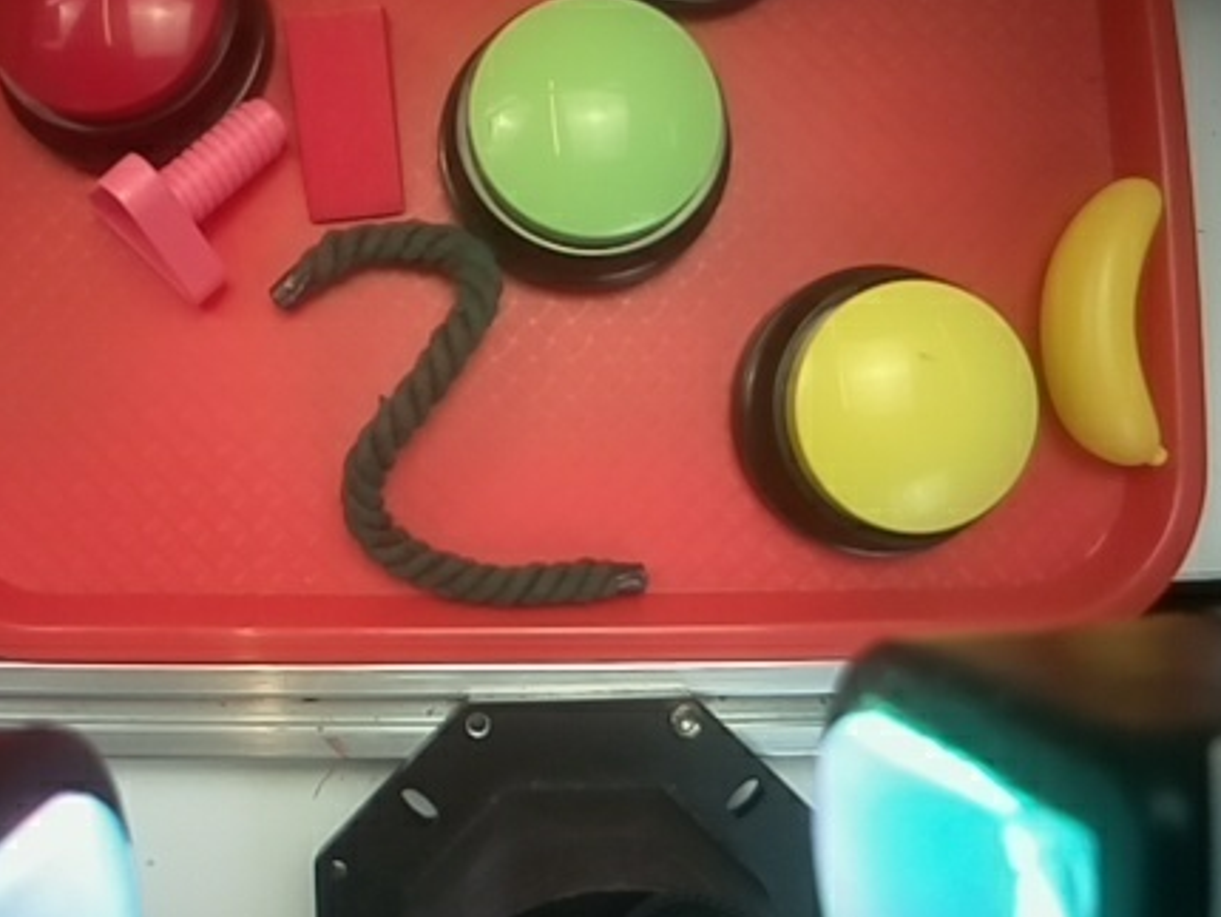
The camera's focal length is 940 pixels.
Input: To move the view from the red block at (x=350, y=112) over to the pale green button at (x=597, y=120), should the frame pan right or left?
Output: Right
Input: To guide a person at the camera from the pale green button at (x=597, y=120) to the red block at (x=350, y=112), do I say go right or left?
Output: Left
